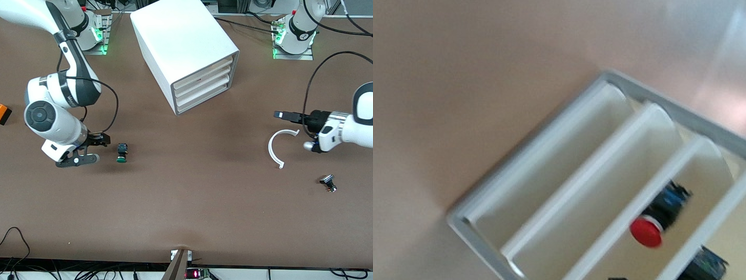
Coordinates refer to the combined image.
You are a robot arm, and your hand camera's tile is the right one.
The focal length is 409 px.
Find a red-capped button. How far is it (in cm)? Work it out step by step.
Position in the image: (648, 231)
Edges: (633, 222), (660, 244)
Size in pixels = √((660 − 633)² + (244 − 222)²) = 35 px
Real size ≈ 3.6 cm
Depth = focal length × real size / size in pixels = 409 × 3.6 / 35 = 42.1 cm
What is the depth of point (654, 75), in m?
0.651
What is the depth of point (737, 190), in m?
0.424
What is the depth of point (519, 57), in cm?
42.0
